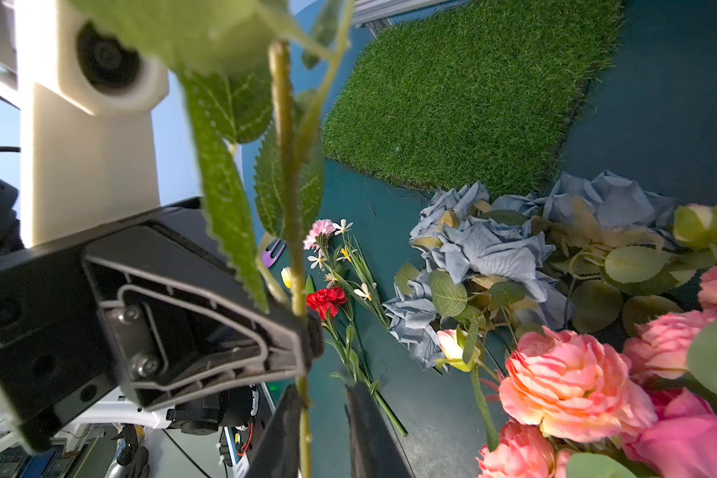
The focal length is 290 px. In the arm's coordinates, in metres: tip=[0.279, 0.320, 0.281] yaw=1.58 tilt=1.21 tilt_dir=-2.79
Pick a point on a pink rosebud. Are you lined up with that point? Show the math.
Pink rosebud: pixel (656, 351)
Spot straight below the gripper: (497, 438)
Error right in the image ≈ 0.103 m
Error up in the image ≈ 0.042 m
Image right, in the arm's axes = (cos(yaw), sin(yaw)) = (cos(1.58), sin(1.58)) = (-0.009, 1.000)
Image up, in the arm's axes = (-sin(yaw), cos(yaw)) = (-1.000, -0.009)
Move = error right * image right + error up * image up = 0.103 * (-0.009, 1.000) + 0.042 * (-1.000, -0.009) = (-0.043, 0.103) m
Goal = tip + move = (0.279, 0.320) + (-0.043, 0.103) = (0.236, 0.423) m
Distance to move = sqrt((-0.043)^2 + 0.103^2) = 0.112 m
Lined up (within 0.02 m)? 0.112 >= 0.02, so no
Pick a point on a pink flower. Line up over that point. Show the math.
Pink flower: pixel (568, 388)
Spot straight below the gripper: (497, 438)
Error right in the image ≈ 0.053 m
Error up in the image ≈ 0.022 m
Image right, in the arm's axes = (cos(yaw), sin(yaw)) = (cos(1.58), sin(1.58)) = (-0.009, 1.000)
Image up, in the arm's axes = (-sin(yaw), cos(yaw)) = (-1.000, -0.009)
Move = error right * image right + error up * image up = 0.053 * (-0.009, 1.000) + 0.022 * (-1.000, -0.009) = (-0.022, 0.053) m
Goal = tip + move = (0.279, 0.320) + (-0.022, 0.053) = (0.257, 0.373) m
Distance to move = sqrt((-0.022)^2 + 0.053^2) = 0.057 m
Already lined up (within 0.02 m)? 0.057 >= 0.02, so no
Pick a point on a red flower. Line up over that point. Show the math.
Red flower: pixel (326, 301)
Spot straight below the gripper: (497, 438)
Error right in the image ≈ -0.197 m
Error up in the image ≈ 0.174 m
Image right, in the arm's axes = (cos(yaw), sin(yaw)) = (cos(1.58), sin(1.58)) = (-0.009, 1.000)
Image up, in the arm's axes = (-sin(yaw), cos(yaw)) = (-1.000, -0.009)
Move = error right * image right + error up * image up = -0.197 * (-0.009, 1.000) + 0.174 * (-1.000, -0.009) = (-0.172, -0.199) m
Goal = tip + move = (0.279, 0.320) + (-0.172, -0.199) = (0.107, 0.121) m
Distance to move = sqrt((-0.172)^2 + (-0.199)^2) = 0.263 m
Already lined up (within 0.02 m)? 0.263 >= 0.02, so no
